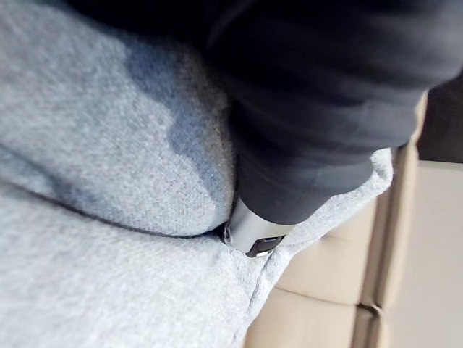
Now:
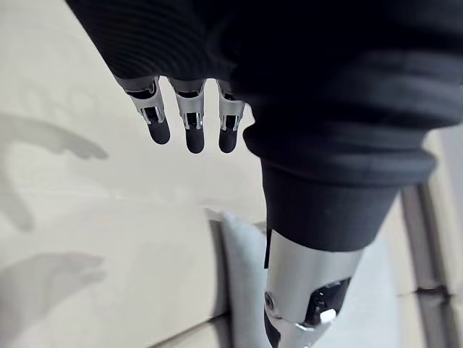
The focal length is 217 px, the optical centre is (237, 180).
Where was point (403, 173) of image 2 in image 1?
on the gripper
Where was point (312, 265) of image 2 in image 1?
on the gripper
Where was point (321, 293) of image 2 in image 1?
on the gripper
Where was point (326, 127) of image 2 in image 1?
on the gripper
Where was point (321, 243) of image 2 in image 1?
on the gripper
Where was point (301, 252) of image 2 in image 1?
on the gripper
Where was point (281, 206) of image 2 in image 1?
on the gripper
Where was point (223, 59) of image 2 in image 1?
on the gripper
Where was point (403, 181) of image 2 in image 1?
on the gripper
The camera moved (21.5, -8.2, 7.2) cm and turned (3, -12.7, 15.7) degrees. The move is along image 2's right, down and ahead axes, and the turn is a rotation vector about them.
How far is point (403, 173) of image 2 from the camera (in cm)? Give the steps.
Match in image 1: it moves with the camera, so can't triangulate
Depth ≈ 5.9 cm
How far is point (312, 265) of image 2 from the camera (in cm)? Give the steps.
Match in image 1: it moves with the camera, so can't triangulate
Depth ≈ 7.0 cm
